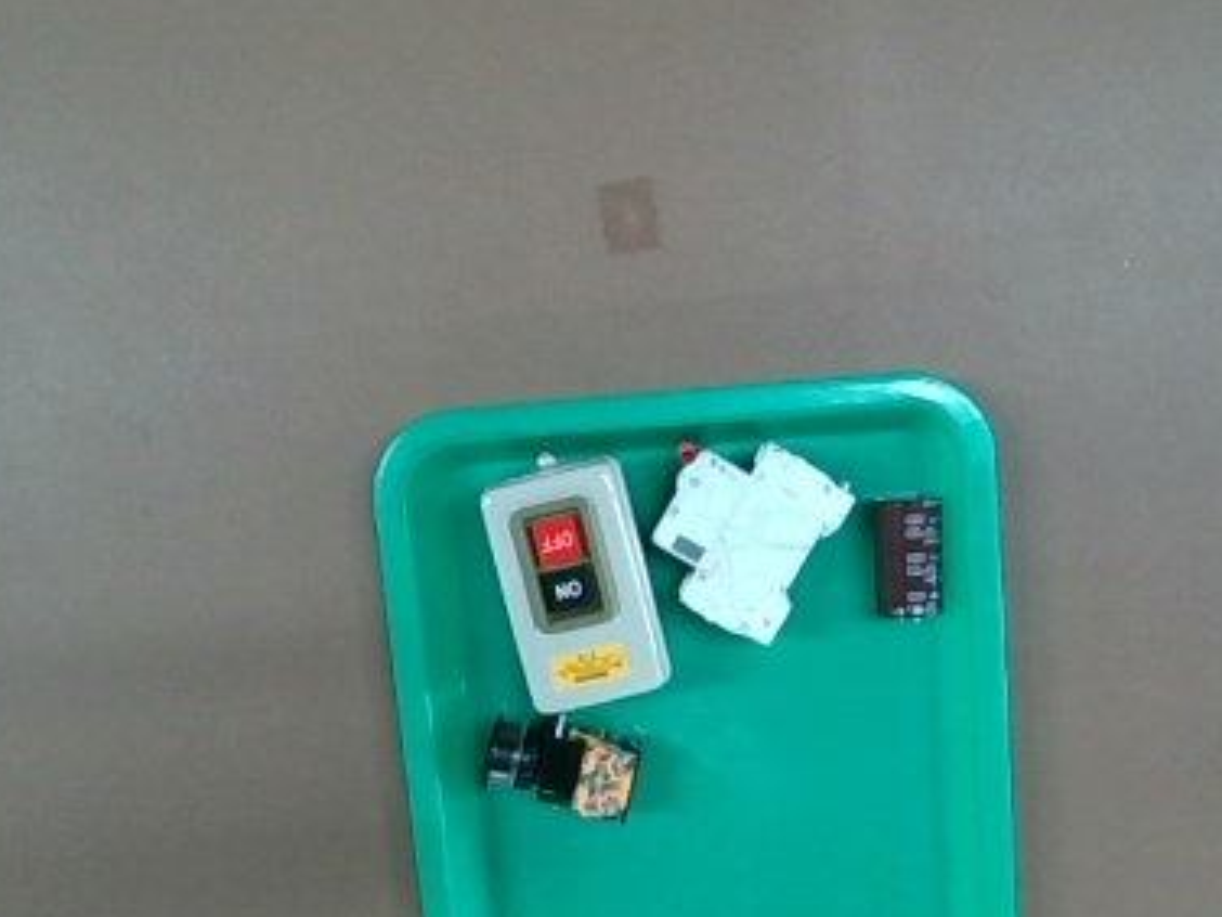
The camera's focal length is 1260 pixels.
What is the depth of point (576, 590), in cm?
51.6
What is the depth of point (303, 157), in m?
0.541
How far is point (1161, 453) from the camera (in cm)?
55.8
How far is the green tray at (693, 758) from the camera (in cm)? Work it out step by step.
Physical size: about 26.4 cm
Opposite edges: (406, 781), (1009, 733)
Apparent size = sqrt((1009 - 406)^2 + (781 - 733)^2) = 605 px
Distance = focal length * physical size / apparent size = 1260 * 26.4 / 605 = 55.0 cm
